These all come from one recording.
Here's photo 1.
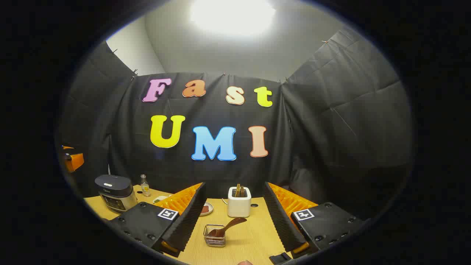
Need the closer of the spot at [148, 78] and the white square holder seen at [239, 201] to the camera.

The white square holder seen at [239, 201]

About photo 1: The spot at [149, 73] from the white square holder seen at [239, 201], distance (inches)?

125.4 inches

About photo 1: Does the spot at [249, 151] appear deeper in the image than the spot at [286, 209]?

Yes

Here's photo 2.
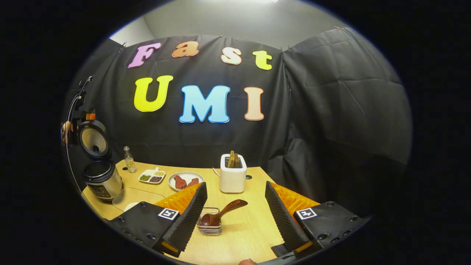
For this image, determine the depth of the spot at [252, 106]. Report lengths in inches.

34.9 inches

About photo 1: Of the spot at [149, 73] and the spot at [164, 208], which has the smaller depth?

The spot at [164, 208]

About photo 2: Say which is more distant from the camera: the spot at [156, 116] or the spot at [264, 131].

The spot at [264, 131]

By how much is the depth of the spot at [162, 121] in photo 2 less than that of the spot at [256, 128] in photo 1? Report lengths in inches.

12.8 inches

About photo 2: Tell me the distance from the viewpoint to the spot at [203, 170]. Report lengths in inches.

29.3 inches

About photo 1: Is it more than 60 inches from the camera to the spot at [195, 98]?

No

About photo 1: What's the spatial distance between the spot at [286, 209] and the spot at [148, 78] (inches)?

66.1 inches

